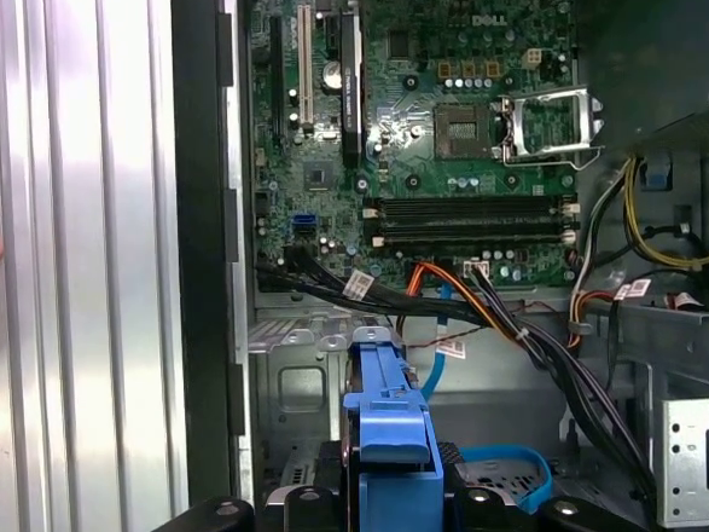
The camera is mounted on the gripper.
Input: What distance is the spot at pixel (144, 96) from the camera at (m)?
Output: Approx. 0.380 m
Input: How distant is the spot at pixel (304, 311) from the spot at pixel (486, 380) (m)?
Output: Approx. 0.156 m
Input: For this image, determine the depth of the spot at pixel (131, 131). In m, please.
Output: Approx. 0.380 m
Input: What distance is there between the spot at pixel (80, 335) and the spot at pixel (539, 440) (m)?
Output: Approx. 0.379 m
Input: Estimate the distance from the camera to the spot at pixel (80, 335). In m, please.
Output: Approx. 0.376 m
